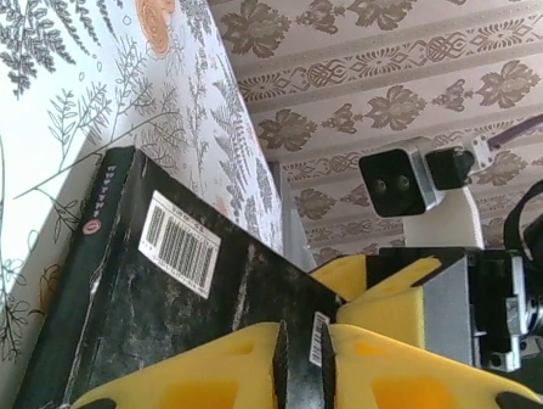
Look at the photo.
Question: Is the point at 303,317 more remote from the camera than the black book seen at 147,298? Reply YES or NO.
Answer: YES

Question: the point at 514,407 vs the point at 412,314, which is further away
Answer: The point at 412,314 is further.

Question: Identify whichever of the point at 175,175 and the point at 194,392 lies farther from the camera.
Answer: The point at 175,175.

Question: From the camera's point of view, which is nearer: the point at 403,309 or the point at 150,84?
Answer: The point at 403,309, it seems.

